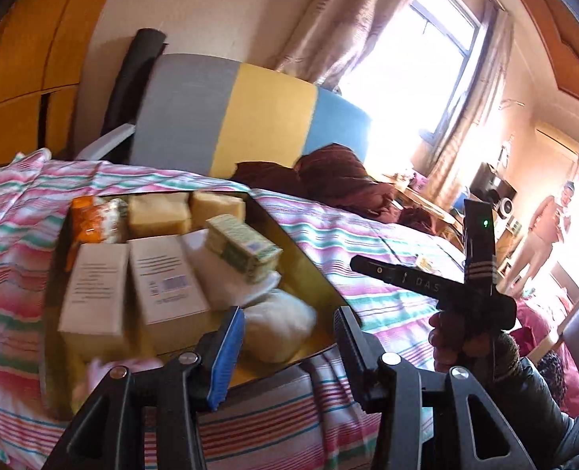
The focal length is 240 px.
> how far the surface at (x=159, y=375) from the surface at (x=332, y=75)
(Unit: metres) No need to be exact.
1.36
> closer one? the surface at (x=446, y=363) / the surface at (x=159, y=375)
surface at (x=159, y=375)
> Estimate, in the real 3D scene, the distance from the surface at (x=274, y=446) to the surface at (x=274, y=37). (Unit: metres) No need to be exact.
1.47
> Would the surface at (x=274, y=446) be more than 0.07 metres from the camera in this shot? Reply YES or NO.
YES
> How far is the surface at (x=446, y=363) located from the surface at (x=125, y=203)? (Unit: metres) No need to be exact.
0.40
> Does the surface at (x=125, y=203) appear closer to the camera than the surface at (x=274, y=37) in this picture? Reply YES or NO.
YES
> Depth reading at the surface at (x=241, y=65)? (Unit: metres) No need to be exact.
0.87
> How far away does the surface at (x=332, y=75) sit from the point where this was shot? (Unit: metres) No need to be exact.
1.06
